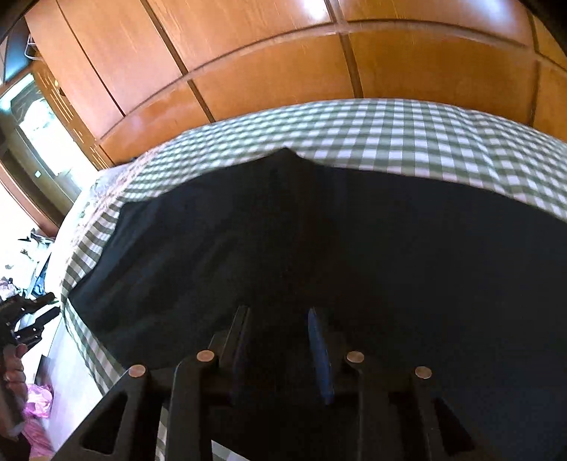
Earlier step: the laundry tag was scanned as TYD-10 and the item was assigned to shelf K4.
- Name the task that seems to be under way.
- Spreading out or folding black fabric
- What's the distance from my viewpoint to the point located at 318,245? Give it in m. Answer in JSON.
- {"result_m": 0.170}
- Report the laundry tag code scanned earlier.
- TYD-10
- Where along the depth axis is the point at 282,404, counting from the camera? Give it in m. Answer in JSON.
- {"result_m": 0.103}
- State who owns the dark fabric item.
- Can't tell from the photo.
- dist the point located at 318,245 to the green checked sheet located at 411,132? Give it in m. Answer in JSON.
- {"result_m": 0.203}
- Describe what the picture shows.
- A large black piece of fabric lies spread over a checked sheet in front of a brown panelled backing, with dark gripper fingers in the foreground and another gripper at the left edge.
